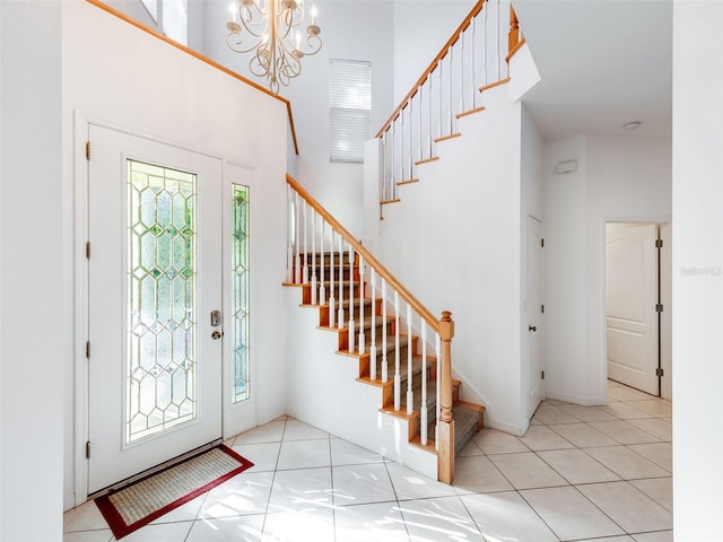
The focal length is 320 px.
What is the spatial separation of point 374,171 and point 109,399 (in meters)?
3.34

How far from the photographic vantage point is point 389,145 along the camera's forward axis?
14.8 feet

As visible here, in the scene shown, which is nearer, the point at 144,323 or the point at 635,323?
the point at 144,323

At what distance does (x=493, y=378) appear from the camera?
2.96 m

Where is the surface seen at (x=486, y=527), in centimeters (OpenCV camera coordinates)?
(70, 144, 180)

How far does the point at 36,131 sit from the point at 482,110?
3187 mm

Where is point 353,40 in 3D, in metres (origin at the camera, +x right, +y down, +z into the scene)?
(-0.13, -3.48, 4.82)

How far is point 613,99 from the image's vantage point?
8.84ft

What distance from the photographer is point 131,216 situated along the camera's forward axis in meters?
2.16

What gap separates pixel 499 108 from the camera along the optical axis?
290 cm

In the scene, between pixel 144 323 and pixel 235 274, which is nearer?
pixel 144 323

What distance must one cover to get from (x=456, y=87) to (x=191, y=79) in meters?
3.27

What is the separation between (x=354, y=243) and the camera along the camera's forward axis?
273 cm

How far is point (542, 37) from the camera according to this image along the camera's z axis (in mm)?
2023

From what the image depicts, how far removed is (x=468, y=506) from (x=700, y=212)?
196cm

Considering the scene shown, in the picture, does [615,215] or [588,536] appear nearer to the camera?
[588,536]

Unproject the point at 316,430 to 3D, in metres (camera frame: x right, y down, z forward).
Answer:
(-0.40, 1.42, 2.83)

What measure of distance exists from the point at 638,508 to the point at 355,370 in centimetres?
197

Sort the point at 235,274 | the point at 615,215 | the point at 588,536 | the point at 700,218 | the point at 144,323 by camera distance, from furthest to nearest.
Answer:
the point at 615,215
the point at 235,274
the point at 144,323
the point at 588,536
the point at 700,218

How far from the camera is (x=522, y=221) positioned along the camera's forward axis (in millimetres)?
2834

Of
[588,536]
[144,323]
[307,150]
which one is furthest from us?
[307,150]

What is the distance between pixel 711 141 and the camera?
80 cm

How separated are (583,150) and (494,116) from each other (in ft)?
4.12
